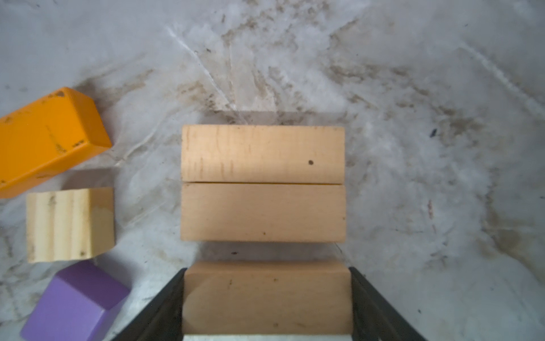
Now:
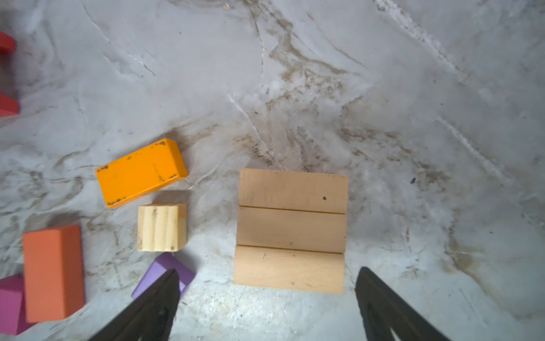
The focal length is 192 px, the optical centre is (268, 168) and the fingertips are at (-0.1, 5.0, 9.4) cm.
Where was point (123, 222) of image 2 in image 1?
[19, 221]
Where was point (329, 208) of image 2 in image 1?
[318, 177]
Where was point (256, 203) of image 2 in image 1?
[208, 177]
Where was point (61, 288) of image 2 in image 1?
out of view
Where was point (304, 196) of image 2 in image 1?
[280, 161]
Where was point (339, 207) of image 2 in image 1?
[333, 174]
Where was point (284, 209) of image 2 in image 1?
[252, 182]
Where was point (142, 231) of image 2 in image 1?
[33, 231]
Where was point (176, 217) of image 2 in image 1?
[87, 206]
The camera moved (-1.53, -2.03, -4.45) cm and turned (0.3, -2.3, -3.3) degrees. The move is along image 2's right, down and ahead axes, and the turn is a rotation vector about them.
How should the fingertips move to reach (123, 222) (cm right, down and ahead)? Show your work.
Match in image 1: (19, 221)
Lens distortion: small
Corrected for the turn = (19, 221) rotated by (-0.3, 2.3, 3.3) degrees = (36, 206)
Disparity in x = 36 - 123 = -87 px
Pixels from centre = 36 - 268 = -232 px
Depth = (focal length × move right - pixels from centre × move ahead) / disparity = (192 × (-1.53) - (-232) × (-4.45)) / (-87) = (-293.76 - 1032.4) / (-87) = -1326.16 / (-87) = 15.2 cm
Right of the camera ≈ -11.4 cm
Down from the camera ≈ 3.9 cm
Offset = (right, down, depth) - fingertips = (-11.4, 3.9, 15.2) - (-0.1, 5.0, 9.4) = (-11.3, -1.1, 5.8) cm
Between the fingers? no
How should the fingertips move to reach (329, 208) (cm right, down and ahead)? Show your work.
Match in image 1: (318, 177)
Lens distortion: small, but non-square pixels can throw off triangulation
Estimated depth ≈ 13.2 cm
Right of the camera ≈ 4.2 cm
Down from the camera ≈ 2.6 cm
Offset = (right, down, depth) - fingertips = (4.2, 2.6, 13.2) - (-0.1, 5.0, 9.4) = (4.3, -2.4, 3.8) cm
Between the fingers? no
